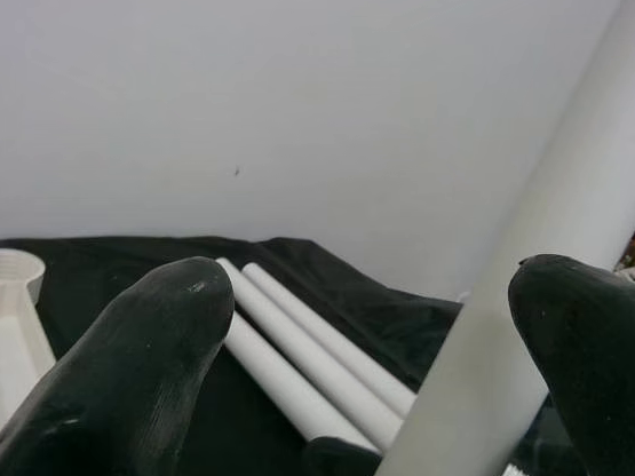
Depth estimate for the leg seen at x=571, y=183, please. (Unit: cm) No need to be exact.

Approx. 11 centimeters.

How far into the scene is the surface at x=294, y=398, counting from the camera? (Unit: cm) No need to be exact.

Approx. 38 centimeters.

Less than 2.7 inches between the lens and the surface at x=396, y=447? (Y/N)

N.

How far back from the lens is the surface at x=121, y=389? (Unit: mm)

Approx. 61 millimeters.

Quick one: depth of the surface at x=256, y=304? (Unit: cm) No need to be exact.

Approx. 51 centimeters.

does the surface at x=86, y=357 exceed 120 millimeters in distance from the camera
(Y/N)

N.

